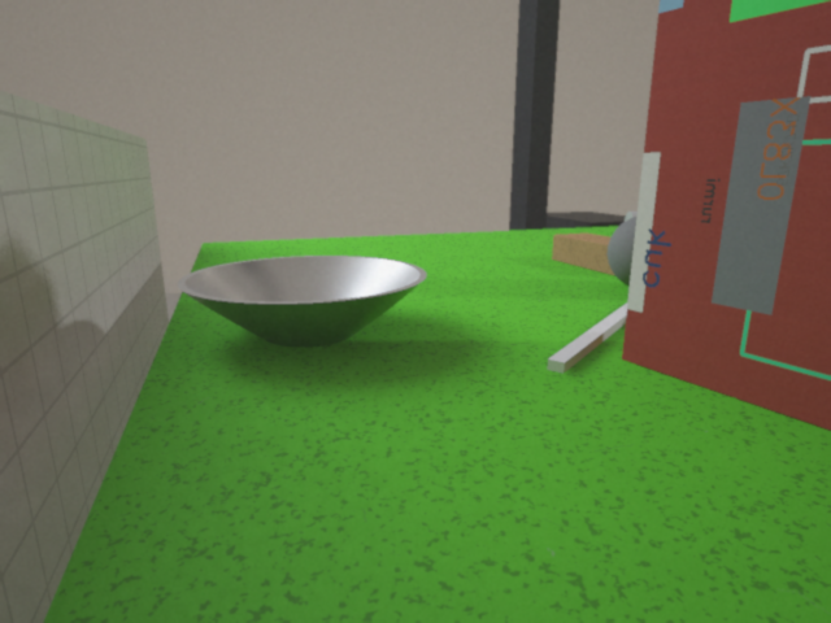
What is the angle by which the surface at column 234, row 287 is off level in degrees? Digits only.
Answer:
40
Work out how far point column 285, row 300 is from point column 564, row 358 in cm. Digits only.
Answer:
20.1
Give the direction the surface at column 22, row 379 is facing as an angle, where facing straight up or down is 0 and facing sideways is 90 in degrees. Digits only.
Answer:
90
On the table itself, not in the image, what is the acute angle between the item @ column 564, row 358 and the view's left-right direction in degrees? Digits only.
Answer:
54
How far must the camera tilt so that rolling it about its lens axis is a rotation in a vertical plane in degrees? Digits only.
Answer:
15
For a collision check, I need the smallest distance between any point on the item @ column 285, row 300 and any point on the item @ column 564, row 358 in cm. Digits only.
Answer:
8.6
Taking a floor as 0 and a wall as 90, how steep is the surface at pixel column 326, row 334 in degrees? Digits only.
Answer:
38
